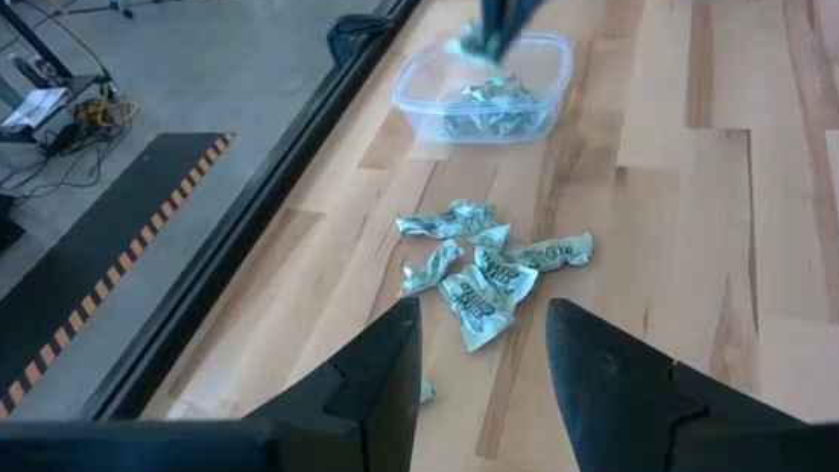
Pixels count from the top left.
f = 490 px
The way the squarish container at 438,75 must go, vertically in the frame, to land at the green packet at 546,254 is down.
With the squarish container at 438,75 as reference, camera depth of the green packet: closer.
The sideways direction that takes the gripper away from the squarish container at 438,75 is right.
